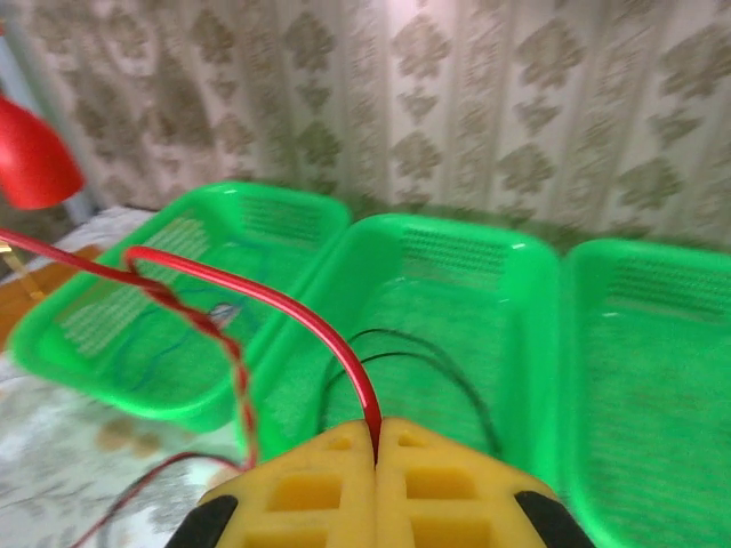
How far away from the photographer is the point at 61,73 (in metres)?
0.703

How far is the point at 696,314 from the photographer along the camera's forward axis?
1.790 feet

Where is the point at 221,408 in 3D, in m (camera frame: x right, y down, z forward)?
(-0.142, 0.129, 0.426)

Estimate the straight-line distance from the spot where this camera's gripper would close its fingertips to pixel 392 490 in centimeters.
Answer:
2.8

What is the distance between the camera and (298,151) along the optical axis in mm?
652

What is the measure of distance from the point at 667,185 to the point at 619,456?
31.2 cm

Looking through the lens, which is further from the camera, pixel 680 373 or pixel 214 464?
pixel 680 373

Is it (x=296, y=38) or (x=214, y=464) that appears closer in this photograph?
(x=214, y=464)

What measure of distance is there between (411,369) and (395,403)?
0.164 feet

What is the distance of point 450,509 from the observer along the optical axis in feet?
0.199

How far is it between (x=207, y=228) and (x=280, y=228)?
112mm

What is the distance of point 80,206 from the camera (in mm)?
842

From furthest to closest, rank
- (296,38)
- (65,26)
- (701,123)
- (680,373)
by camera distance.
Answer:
1. (65,26)
2. (296,38)
3. (680,373)
4. (701,123)

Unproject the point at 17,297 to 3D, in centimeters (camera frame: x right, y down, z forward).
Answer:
(-49.2, 3.3, 61.8)

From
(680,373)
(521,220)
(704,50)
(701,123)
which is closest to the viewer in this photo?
(704,50)

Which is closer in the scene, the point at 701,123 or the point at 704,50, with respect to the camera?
the point at 704,50

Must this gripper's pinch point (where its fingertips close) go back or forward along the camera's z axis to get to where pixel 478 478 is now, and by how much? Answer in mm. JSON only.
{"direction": "back", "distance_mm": 26}

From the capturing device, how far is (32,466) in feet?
1.459

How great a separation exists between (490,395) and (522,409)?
5.9 centimetres

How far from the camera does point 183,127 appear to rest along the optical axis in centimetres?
69.3

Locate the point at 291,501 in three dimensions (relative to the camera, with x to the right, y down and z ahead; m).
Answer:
(-0.012, 0.036, 0.071)

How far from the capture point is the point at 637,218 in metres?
0.551

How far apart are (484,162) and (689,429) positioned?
37.0 cm

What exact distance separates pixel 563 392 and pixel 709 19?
1.224 feet

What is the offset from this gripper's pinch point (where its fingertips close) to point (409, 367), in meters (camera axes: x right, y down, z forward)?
(0.046, 0.073, 0.428)

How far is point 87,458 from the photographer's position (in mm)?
449

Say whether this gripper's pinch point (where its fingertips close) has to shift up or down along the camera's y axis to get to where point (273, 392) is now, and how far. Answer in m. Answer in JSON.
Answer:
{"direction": "down", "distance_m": 0.075}
